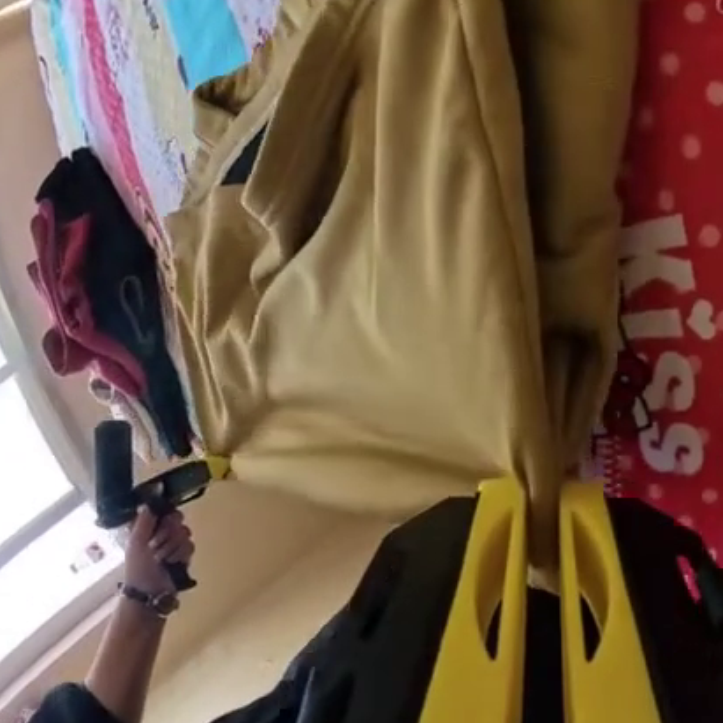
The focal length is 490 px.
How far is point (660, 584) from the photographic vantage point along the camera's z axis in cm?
6.8

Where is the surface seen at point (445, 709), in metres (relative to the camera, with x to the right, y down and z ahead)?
(0.009, 0.048, 0.057)

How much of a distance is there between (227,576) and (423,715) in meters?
1.711

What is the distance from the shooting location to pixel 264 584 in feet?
5.337

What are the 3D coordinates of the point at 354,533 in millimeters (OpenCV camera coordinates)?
(-43, 595, 1690)

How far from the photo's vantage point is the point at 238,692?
120.0 cm

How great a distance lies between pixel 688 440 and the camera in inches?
5.75

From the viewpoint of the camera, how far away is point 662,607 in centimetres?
6.3

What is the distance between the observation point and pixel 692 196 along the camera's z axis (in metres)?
0.125

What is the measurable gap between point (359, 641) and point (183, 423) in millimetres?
970

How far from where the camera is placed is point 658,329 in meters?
0.147

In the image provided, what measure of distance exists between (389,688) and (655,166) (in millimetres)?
157

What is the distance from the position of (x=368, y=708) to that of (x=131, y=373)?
81.0 cm

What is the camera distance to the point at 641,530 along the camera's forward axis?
8.2cm

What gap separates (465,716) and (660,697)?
2.9 cm

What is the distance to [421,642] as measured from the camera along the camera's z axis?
70 mm

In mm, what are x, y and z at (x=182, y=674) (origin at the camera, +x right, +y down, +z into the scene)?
(-655, 932, 1377)
